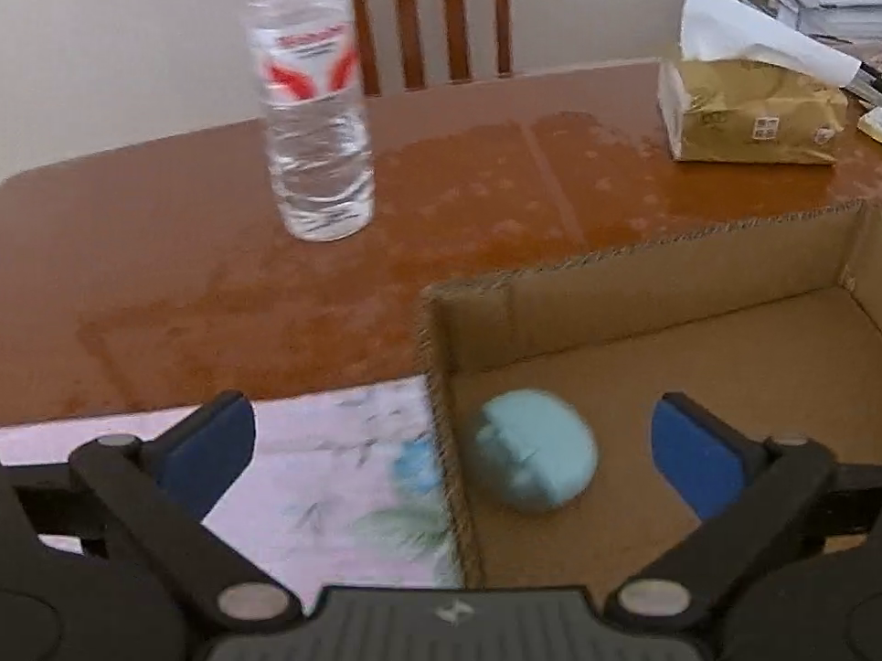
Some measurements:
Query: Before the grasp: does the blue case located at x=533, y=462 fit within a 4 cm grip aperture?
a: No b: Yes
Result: a
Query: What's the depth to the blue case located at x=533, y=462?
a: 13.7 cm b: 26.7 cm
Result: b
